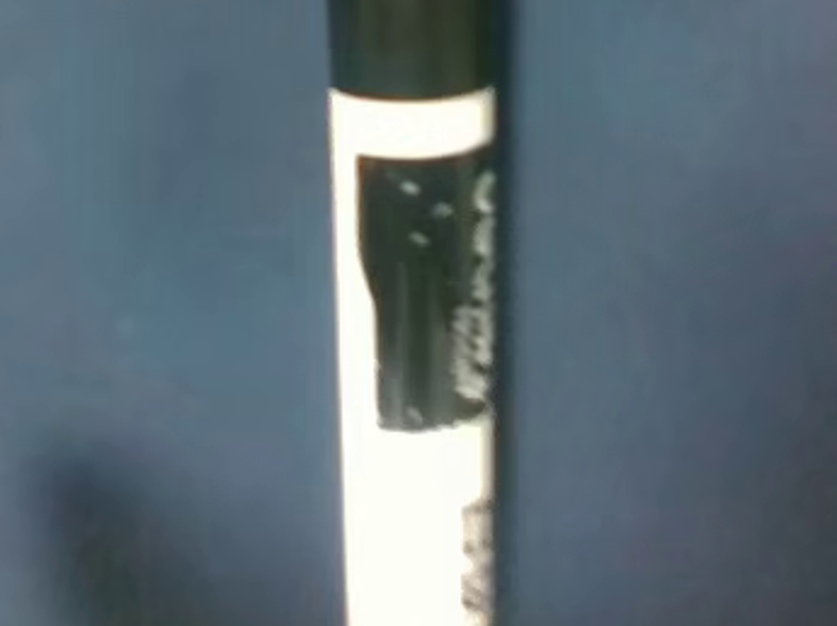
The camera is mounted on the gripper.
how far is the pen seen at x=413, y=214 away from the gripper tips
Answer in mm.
30 millimetres.
